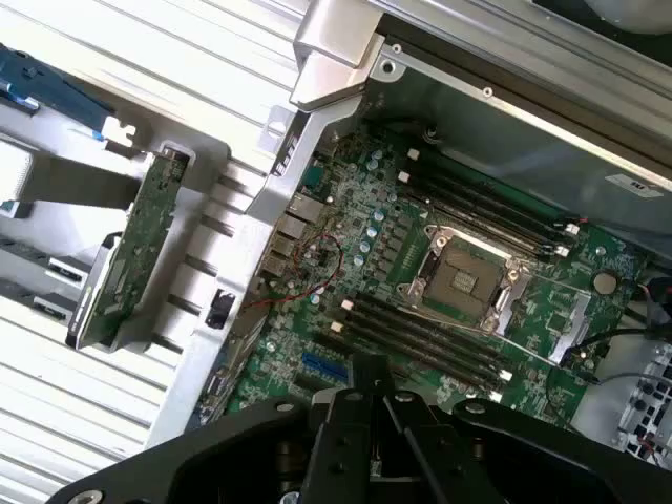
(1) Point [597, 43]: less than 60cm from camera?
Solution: Yes
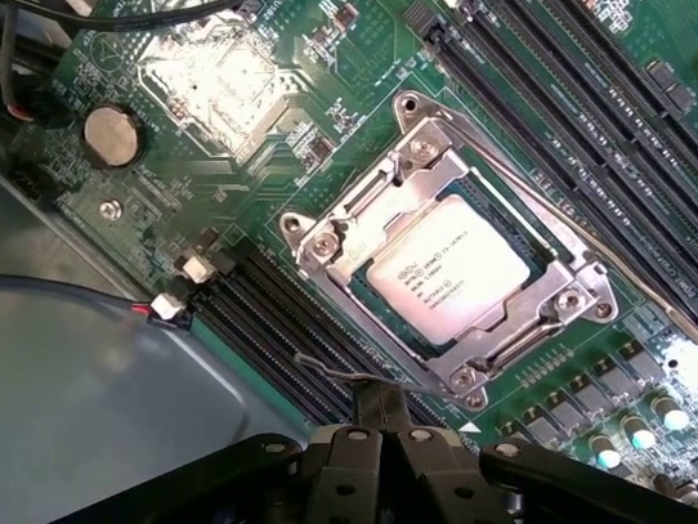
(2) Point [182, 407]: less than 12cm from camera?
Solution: No
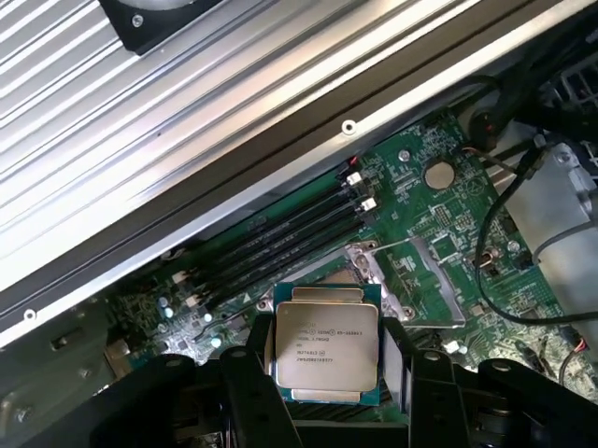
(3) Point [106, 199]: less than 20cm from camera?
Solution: No
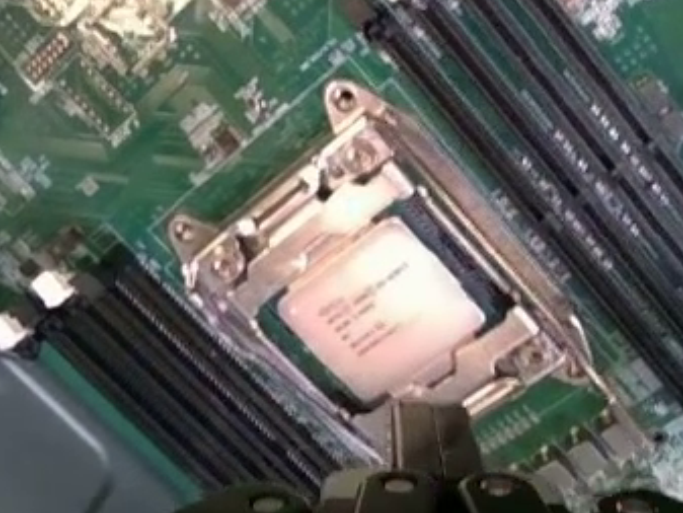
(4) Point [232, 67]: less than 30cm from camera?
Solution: Yes
